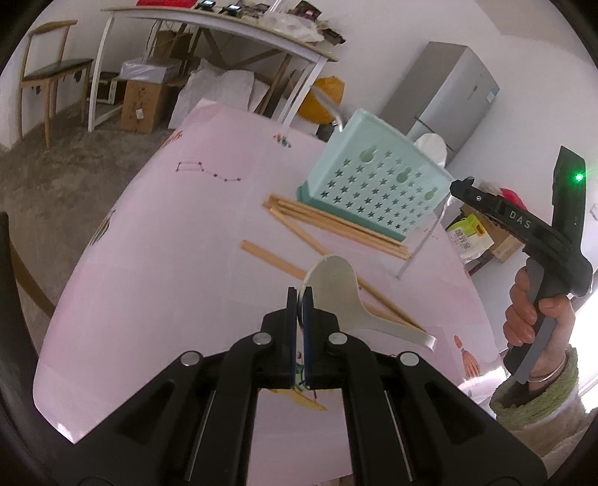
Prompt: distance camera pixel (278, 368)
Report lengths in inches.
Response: 2.6

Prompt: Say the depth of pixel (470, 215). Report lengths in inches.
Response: 46.8

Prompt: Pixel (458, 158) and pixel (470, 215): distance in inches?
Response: 34.8

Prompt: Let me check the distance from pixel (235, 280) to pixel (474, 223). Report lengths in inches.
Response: 59.4

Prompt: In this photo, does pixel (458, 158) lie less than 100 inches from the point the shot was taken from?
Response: Yes

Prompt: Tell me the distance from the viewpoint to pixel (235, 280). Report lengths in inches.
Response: 6.9

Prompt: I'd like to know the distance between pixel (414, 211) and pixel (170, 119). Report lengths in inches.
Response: 54.2

